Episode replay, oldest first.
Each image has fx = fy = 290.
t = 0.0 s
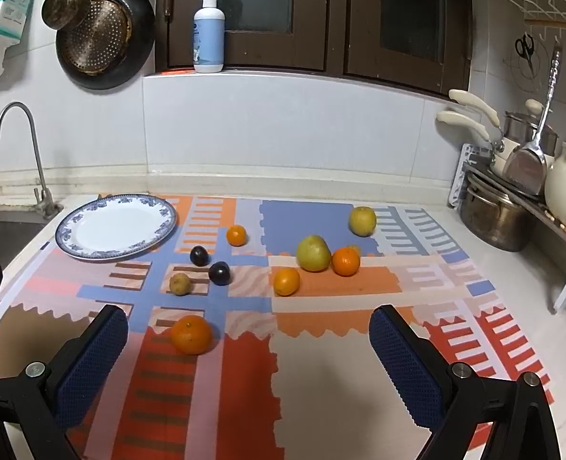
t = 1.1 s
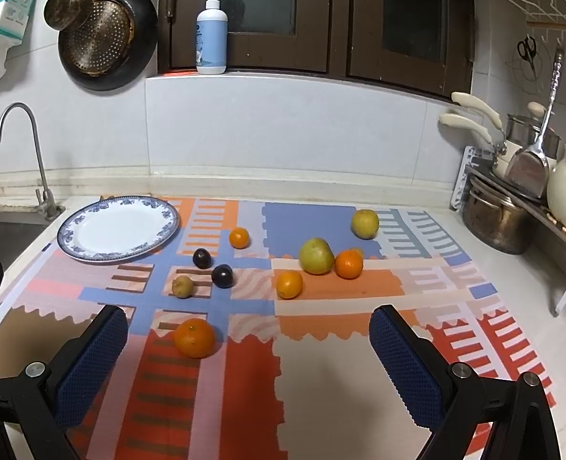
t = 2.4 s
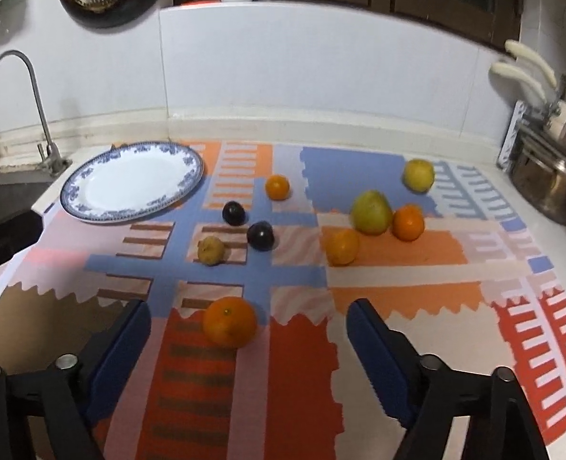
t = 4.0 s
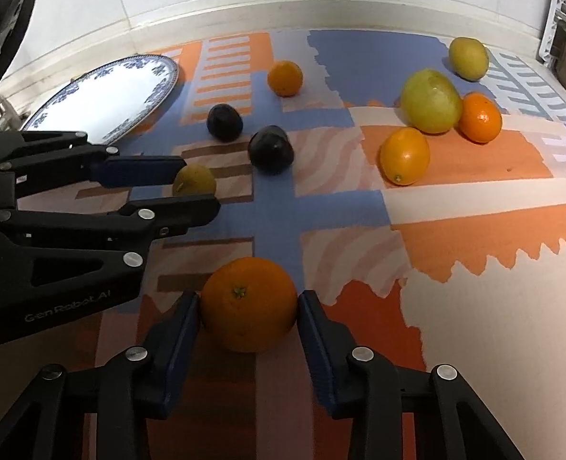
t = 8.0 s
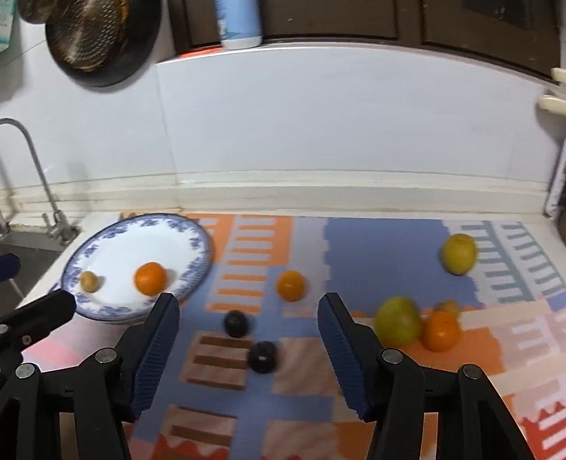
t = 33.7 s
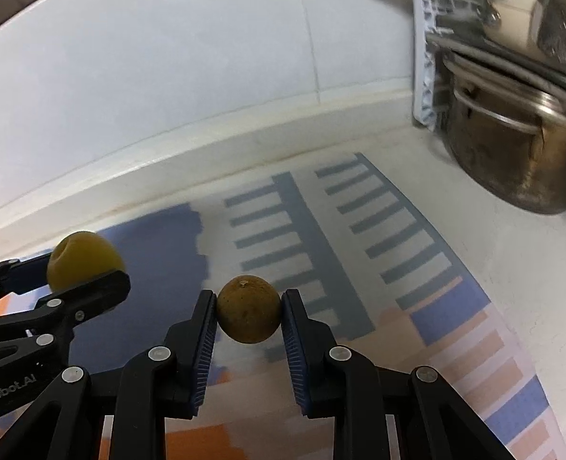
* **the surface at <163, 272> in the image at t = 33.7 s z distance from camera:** 22 cm
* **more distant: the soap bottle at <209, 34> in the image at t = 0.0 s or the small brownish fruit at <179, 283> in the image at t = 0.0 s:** the soap bottle
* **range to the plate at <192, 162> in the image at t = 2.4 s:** 41 cm
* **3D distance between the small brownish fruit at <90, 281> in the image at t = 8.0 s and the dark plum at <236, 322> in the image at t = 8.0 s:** 20 cm
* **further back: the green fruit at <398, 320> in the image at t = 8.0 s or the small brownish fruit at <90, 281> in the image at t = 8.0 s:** the small brownish fruit
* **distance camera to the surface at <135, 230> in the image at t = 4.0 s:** 10 cm
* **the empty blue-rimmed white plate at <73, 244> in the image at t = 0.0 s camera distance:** 38 cm
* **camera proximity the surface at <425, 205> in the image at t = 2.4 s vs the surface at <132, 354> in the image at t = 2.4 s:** the surface at <132, 354> in the image at t = 2.4 s
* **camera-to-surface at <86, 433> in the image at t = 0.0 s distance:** 16 cm
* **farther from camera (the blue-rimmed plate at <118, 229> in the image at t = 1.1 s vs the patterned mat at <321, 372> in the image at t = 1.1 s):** the blue-rimmed plate
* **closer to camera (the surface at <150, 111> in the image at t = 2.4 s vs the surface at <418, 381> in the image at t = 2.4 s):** the surface at <418, 381> in the image at t = 2.4 s
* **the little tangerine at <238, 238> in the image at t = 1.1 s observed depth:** 43 cm
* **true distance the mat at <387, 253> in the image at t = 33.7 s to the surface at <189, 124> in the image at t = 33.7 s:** 22 cm
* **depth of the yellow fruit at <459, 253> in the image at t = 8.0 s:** 30 cm
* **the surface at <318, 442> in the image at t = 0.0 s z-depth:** 20 cm
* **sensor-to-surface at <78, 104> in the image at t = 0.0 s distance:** 46 cm
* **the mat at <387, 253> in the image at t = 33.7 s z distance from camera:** 20 cm
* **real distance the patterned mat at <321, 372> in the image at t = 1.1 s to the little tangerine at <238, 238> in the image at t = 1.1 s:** 23 cm
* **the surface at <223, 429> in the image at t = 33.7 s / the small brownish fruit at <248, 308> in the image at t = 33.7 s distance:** 9 cm
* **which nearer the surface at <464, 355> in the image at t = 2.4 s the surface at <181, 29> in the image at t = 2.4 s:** the surface at <464, 355> in the image at t = 2.4 s
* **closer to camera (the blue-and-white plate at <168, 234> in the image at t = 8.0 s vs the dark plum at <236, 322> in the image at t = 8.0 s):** the dark plum
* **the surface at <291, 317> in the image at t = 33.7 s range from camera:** 10 cm
